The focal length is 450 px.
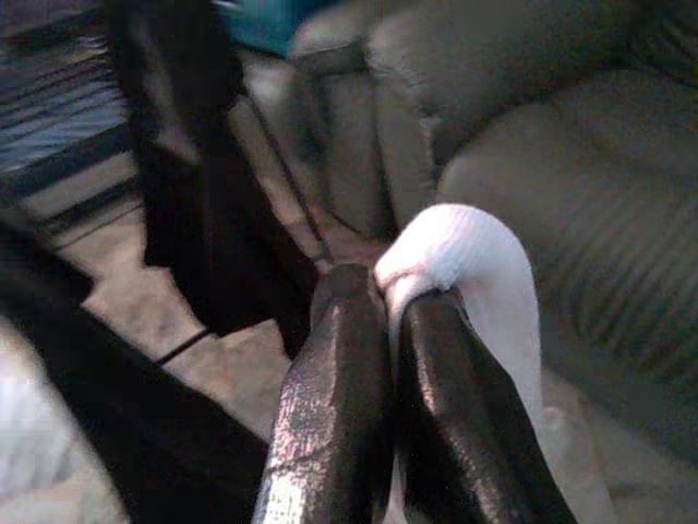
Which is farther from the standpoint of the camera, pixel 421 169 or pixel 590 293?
pixel 421 169

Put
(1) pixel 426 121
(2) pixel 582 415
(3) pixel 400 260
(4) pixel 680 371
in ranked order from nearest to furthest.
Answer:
(3) pixel 400 260
(4) pixel 680 371
(1) pixel 426 121
(2) pixel 582 415

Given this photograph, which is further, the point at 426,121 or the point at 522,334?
the point at 426,121

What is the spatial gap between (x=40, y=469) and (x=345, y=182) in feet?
2.61

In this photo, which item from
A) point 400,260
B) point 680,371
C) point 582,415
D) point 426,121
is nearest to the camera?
point 400,260

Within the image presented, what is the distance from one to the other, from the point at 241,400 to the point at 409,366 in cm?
85.5

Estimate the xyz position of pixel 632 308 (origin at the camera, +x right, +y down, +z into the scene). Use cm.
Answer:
(29.2, 5.0, 47.3)

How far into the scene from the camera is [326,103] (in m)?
0.79

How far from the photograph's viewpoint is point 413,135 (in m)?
0.62

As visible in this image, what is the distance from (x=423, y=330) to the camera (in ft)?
0.23

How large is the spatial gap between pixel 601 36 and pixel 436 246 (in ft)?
3.04

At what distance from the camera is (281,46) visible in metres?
0.82

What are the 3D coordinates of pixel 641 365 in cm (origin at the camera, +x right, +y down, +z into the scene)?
(31.6, 11.5, 49.4)

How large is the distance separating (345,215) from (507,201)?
485 mm

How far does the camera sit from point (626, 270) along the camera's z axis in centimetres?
47.3

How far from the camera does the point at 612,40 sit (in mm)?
821

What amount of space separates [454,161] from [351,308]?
584 mm

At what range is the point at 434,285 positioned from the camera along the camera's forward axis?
7.8 cm

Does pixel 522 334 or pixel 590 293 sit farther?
pixel 590 293

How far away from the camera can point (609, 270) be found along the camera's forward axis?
0.48 metres

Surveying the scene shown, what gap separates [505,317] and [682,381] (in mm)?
493

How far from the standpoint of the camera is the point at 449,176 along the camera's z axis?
62.2cm

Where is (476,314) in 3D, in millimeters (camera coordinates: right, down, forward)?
(25, 11, 93)
